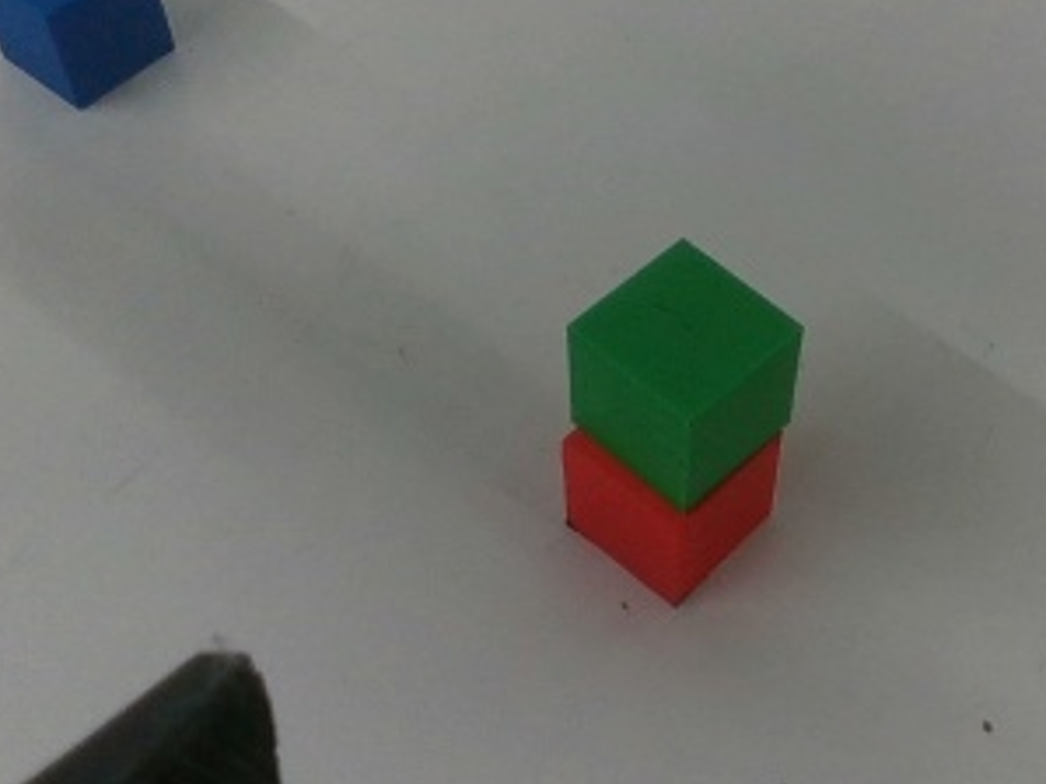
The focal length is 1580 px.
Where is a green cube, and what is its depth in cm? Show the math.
Position in the image: (680, 344)
Edges: (603, 302), (765, 441)
Size in pixels = sqrt((765 - 603)^2 + (441 - 302)^2) = 213 px
True size: about 6.6 cm
Distance from the camera = focal length * true size / size in pixels = 1580 * 6.6 / 213 = 49.0 cm
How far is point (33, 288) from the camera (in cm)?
58.4
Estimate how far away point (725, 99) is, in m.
0.67
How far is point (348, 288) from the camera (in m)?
0.59
